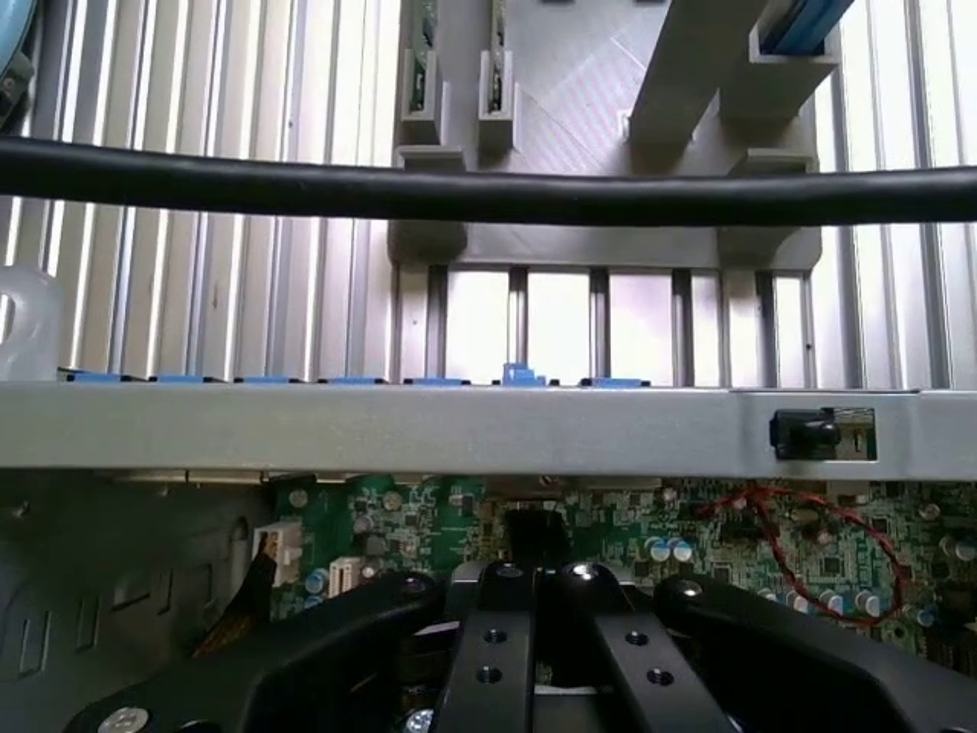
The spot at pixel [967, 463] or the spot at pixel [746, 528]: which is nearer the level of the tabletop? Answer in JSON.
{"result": "spot at pixel [746, 528]"}
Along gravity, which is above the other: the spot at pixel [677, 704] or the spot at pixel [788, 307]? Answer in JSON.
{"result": "spot at pixel [677, 704]"}
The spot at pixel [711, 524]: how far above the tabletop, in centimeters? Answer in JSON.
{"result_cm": 2.0}
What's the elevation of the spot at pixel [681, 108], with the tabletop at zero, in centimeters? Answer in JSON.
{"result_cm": 3.5}
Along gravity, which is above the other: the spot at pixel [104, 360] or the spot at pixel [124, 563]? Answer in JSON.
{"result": "spot at pixel [124, 563]"}
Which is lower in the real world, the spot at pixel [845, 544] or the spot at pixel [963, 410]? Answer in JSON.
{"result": "spot at pixel [845, 544]"}
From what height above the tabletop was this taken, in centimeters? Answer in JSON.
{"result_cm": 28.2}
